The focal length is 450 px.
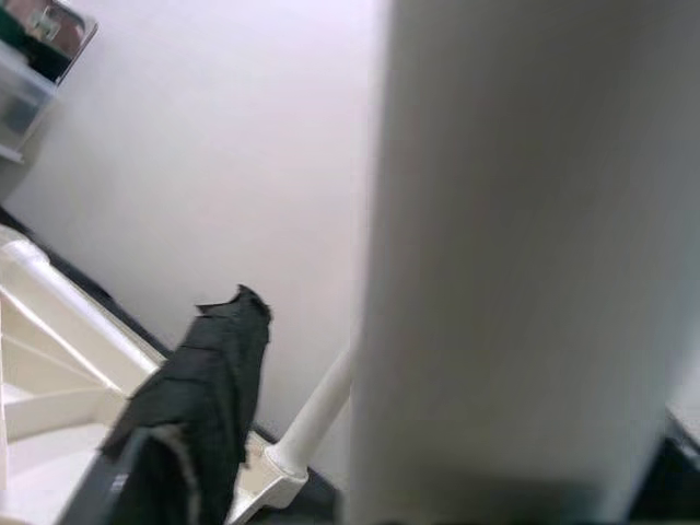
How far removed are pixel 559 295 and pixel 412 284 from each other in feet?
0.071

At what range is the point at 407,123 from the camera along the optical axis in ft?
0.235

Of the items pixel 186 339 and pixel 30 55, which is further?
pixel 30 55

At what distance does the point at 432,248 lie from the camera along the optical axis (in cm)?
6.9

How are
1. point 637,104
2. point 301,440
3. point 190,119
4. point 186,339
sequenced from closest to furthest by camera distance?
point 637,104 → point 186,339 → point 301,440 → point 190,119

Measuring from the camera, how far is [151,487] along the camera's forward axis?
0.066 m

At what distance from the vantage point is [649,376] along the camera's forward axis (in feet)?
0.221

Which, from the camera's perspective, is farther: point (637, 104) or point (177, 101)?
point (177, 101)

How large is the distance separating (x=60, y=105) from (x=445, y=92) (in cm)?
96.8

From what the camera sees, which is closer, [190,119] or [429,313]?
[429,313]

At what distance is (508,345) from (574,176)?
1.05 inches

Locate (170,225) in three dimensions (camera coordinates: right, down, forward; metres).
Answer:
(-0.315, -0.066, 0.779)

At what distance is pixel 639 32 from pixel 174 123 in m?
0.841

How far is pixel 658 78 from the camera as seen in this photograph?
58 mm

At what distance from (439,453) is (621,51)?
0.067 metres

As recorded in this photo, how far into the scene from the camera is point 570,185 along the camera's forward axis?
2.38 inches

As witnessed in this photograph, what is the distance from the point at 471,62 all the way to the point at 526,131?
0.013 meters

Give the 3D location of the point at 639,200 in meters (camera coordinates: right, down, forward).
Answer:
(0.038, -0.008, 0.058)

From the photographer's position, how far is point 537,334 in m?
0.067

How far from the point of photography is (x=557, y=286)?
63mm

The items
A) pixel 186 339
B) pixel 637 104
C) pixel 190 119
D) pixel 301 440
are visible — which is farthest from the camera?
pixel 190 119

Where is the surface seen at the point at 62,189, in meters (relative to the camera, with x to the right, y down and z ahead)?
(-0.529, -0.136, 0.818)

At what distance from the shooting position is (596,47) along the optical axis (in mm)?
60
